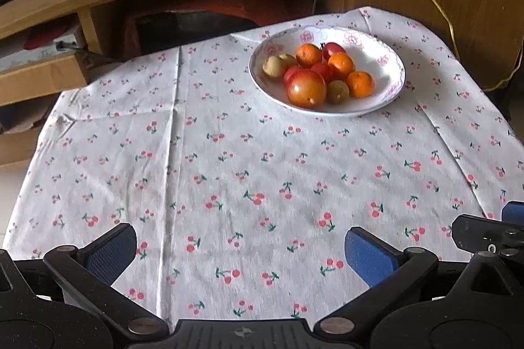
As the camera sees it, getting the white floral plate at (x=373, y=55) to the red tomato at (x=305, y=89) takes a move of 106 mm to the left, 62 mm down and 66 mm back.
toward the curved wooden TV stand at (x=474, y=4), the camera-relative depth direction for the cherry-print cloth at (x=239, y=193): farther
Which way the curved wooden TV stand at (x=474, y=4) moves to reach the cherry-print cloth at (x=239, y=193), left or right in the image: left.
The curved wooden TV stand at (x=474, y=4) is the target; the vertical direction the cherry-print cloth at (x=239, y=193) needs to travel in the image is up.
